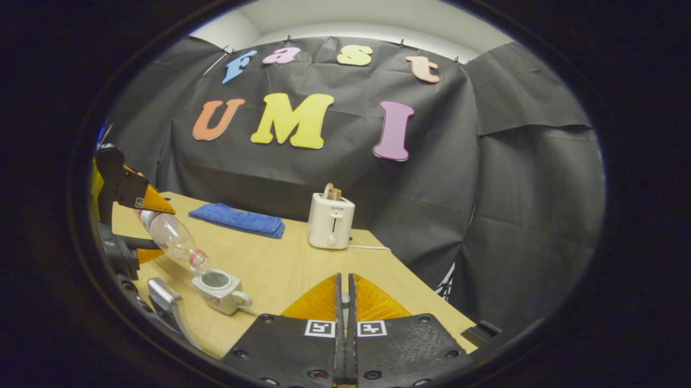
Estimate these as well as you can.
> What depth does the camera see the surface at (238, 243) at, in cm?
43.4 centimeters
